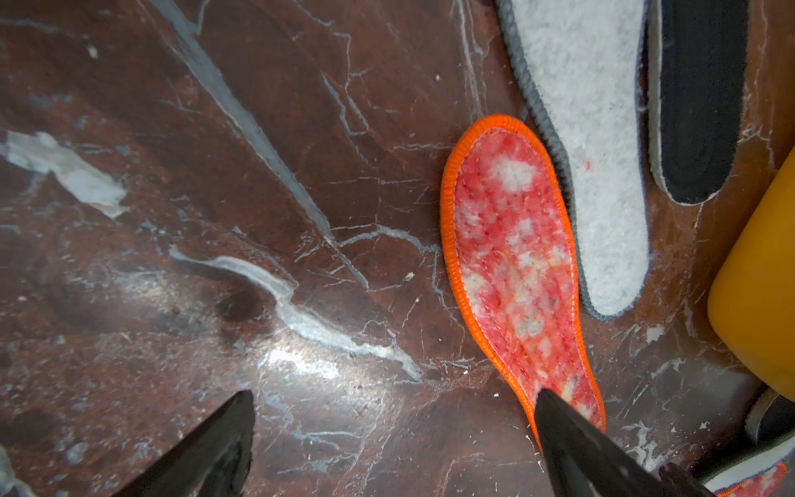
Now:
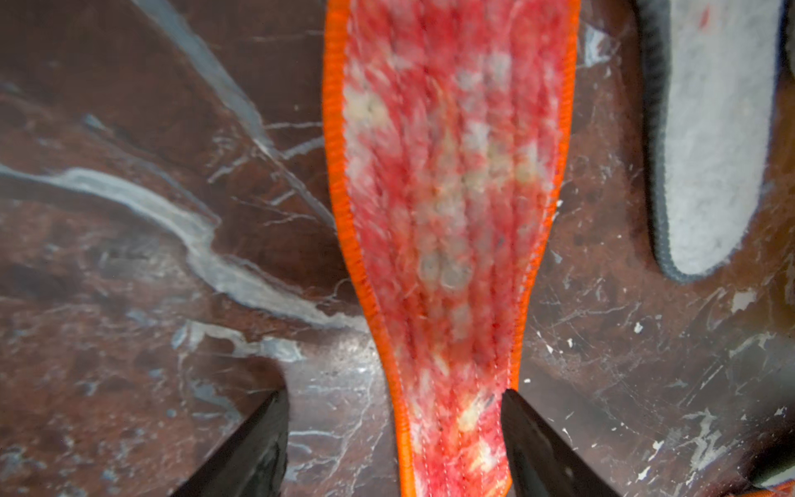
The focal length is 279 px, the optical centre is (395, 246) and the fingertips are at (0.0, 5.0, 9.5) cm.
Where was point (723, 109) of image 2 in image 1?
[611, 210]
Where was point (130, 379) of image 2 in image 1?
[226, 389]
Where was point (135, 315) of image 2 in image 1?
[238, 345]
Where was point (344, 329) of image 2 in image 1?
[368, 355]
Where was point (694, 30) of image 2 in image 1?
[585, 169]
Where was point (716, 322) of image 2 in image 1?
[636, 350]
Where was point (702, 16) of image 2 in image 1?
[589, 161]
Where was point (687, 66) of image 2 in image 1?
[584, 187]
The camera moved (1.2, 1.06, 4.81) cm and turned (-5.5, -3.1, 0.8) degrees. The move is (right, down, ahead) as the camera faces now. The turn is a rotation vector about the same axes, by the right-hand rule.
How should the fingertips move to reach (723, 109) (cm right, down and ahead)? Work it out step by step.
Same point in image 1: (611, 210)
Lens distortion: small
With the camera's turn undone = (611, 210) rotated by (5.5, 3.1, -0.8) degrees = (640, 177)
Parallax in x = 640 - 723 = -83 px
Pixels from centre = 640 - 395 = 245 px
Depth = (focal length × move right - pixels from centre × move ahead) / parallax = (279 × 1.2 - 245 × 4.81) / (-83) = (334.8 - 1178.45) / (-83) = -843.65 / (-83) = 10.2 cm
Right of the camera ≈ 12.0 cm
Down from the camera ≈ -4.7 cm
From the fingertips = (right, down, depth) - fingertips = (12.0, -4.7, 10.2) - (0.0, 5.0, 9.5) = (12.0, -9.7, 0.7) cm
Would the fingertips close on that exact spot? no
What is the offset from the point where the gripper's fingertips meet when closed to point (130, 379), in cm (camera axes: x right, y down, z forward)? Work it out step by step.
Same point in image 1: (226, 389)
Lens distortion: small
With the camera's turn undone = (226, 389) rotated by (5.5, 3.1, -0.8) degrees = (254, 355)
Parallax in x = 254 - 130 = 124 px
Pixels from centre = 254 - 395 = -141 px
Depth = (focal length × move right - pixels from centre × move ahead) / parallax = (279 × 1.2 - (-141) × 4.81) / 124 = (334.8 - (-678.21)) / 124 = 1013.01 / 124 = 8.2 cm
Right of the camera ≈ -7.8 cm
Down from the camera ≈ 3.7 cm
From the fingertips = (right, down, depth) - fingertips = (-7.8, 3.7, 8.2) - (0.0, 5.0, 9.5) = (-7.8, -1.3, -1.3) cm
Would the fingertips close on that exact spot? no
